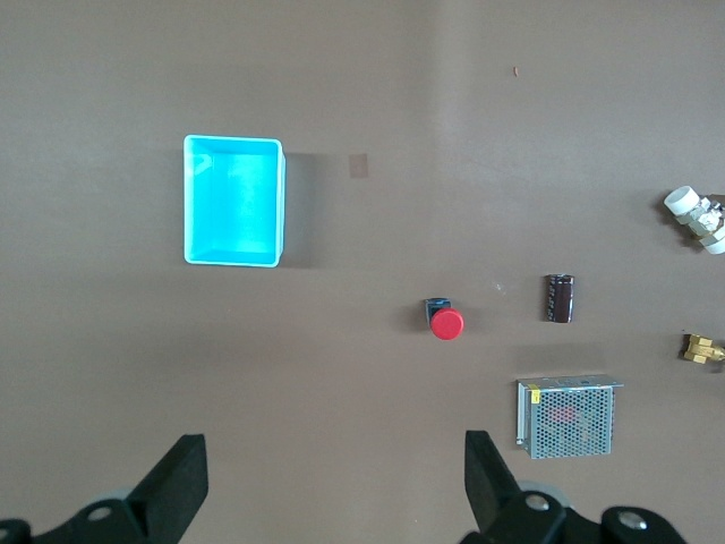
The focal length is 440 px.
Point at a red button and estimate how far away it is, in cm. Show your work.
Location: (446, 322)
Endpoints: (431, 324), (463, 324)
Size in pixels = 463 - 431 = 32 px
Actual size ≈ 3.8 cm
Distance from the camera = focal length · actual size / size in pixels = 440 · 3.8 / 32 = 52.2 cm
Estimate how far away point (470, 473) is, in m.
0.14
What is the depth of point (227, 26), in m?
0.53
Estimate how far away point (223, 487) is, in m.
0.62
